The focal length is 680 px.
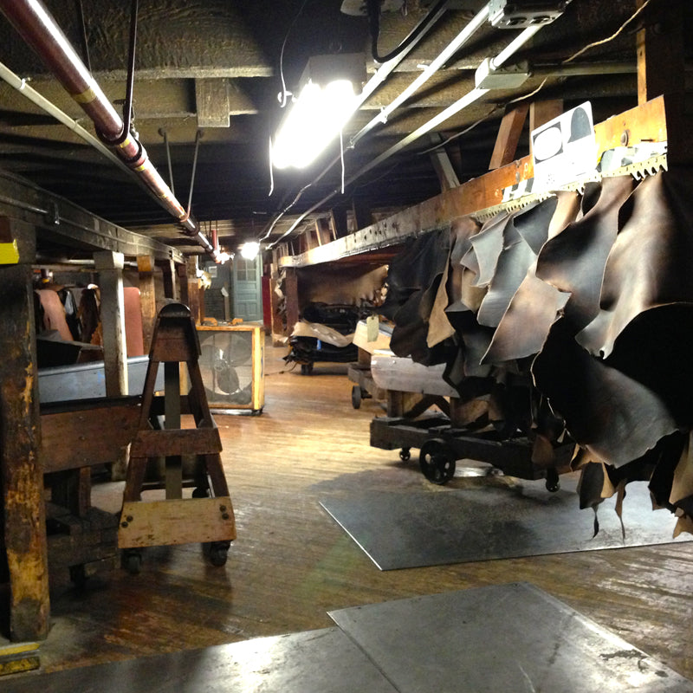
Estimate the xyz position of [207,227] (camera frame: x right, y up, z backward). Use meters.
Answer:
(-2.33, 1.99, -11.41)

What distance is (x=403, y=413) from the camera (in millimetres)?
6637

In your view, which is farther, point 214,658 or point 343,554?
point 343,554

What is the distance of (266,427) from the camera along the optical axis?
821 centimetres

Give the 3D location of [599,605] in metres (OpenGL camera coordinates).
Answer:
(1.27, -1.31, -3.44)

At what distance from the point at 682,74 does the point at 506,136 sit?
1.43 meters

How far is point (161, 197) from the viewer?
488 cm

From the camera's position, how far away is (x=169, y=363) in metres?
4.33

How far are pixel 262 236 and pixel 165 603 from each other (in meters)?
9.31

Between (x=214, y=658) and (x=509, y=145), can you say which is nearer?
(x=214, y=658)

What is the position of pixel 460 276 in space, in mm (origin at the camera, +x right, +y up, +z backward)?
(661, 404, -3955)

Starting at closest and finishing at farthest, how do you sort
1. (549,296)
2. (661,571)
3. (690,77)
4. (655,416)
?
(655,416), (549,296), (690,77), (661,571)

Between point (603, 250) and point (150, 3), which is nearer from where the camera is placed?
point (603, 250)

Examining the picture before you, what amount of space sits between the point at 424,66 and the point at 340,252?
5913 millimetres

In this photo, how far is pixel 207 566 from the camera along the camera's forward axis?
413cm

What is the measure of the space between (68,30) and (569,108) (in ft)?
9.79

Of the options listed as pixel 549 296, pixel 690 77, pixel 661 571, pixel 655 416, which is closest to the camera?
pixel 655 416

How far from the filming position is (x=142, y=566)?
13.6 feet

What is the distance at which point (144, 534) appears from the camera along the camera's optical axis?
12.7 ft

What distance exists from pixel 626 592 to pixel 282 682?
1899 mm

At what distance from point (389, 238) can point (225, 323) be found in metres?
4.17

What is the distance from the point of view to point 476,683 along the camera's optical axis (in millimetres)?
2779

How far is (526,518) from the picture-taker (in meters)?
4.78
